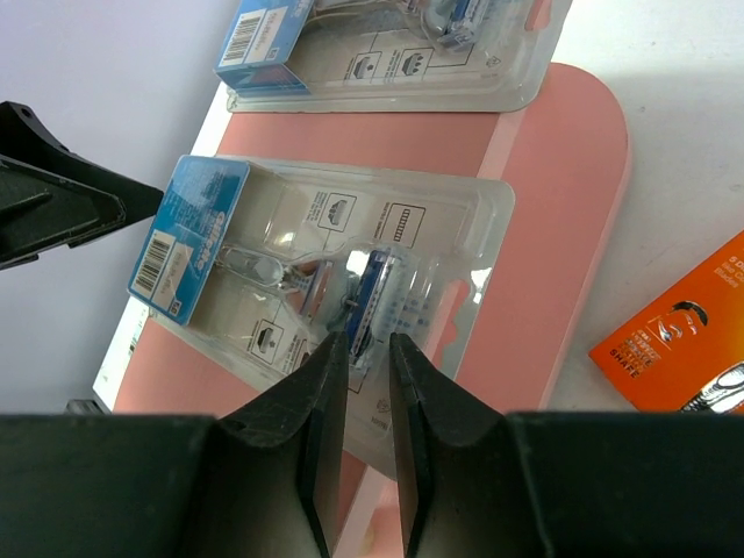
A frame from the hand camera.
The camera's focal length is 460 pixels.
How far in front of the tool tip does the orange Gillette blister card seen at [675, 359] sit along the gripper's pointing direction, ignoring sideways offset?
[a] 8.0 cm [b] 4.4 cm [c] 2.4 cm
b
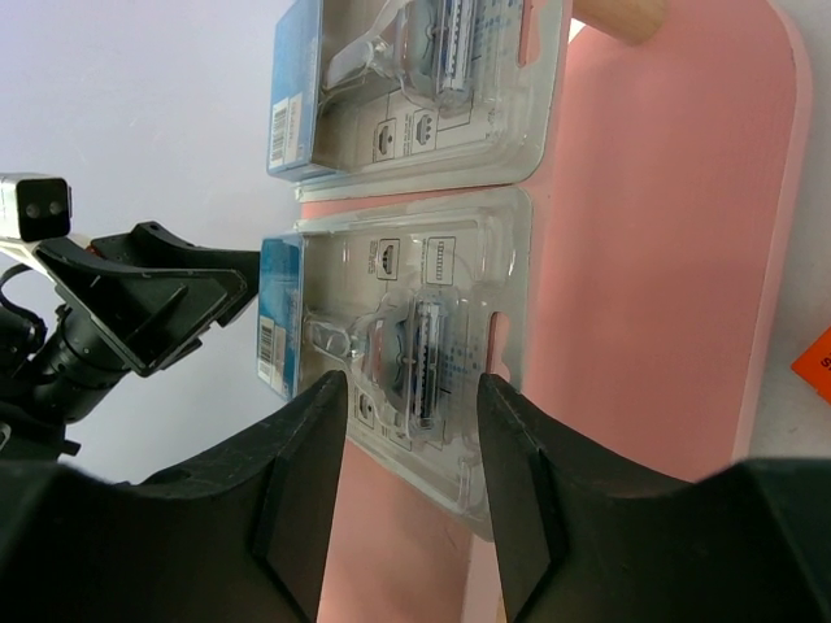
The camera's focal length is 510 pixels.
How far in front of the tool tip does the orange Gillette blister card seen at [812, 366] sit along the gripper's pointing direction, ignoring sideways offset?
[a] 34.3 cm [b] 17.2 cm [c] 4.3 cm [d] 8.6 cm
c
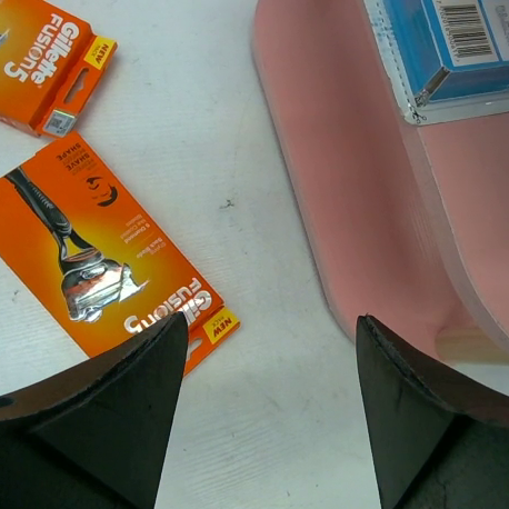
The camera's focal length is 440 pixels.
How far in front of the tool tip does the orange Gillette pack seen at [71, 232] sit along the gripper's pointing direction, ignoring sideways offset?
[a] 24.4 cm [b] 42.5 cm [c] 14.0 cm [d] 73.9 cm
c
